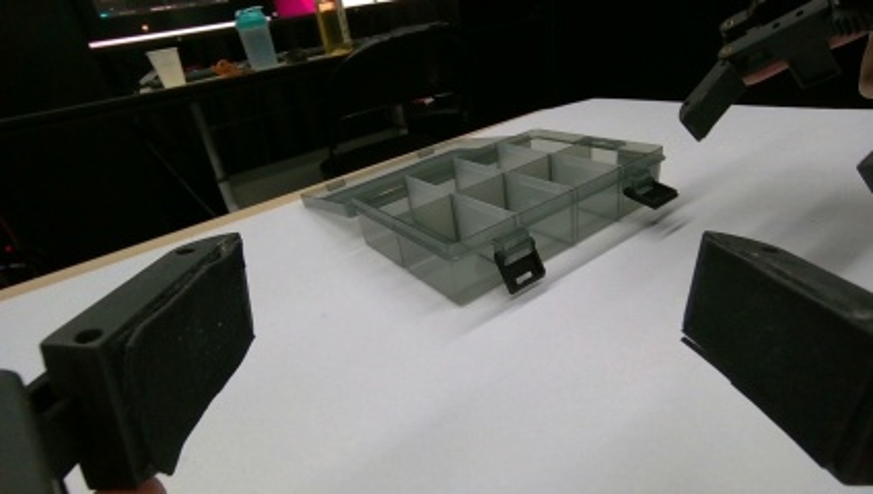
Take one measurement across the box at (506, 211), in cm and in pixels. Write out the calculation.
Actual size ~ 21.0 cm
Edge pixels: (379, 251), (659, 164)
Size in pixels = sqrt((659 - 379)**2 + (251 - 164)**2) = 293 px
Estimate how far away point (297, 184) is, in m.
1.49
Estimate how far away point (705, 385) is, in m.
0.18
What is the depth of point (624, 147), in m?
0.35
